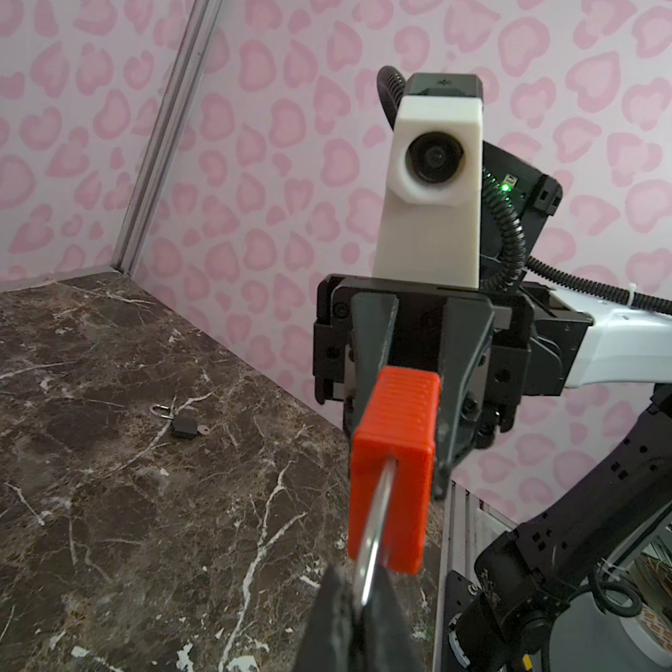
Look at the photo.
the red padlock near (390, 460) side relative to gripper (left/right) - right
claw tip to the shackle near (370, 539) distance - 1.2cm
the red padlock near (390, 460) forward offset from the gripper tips along the gripper's axis - 2.6cm
Up/down (gripper camera) from the gripper axis to the red padlock near (390, 460) - up
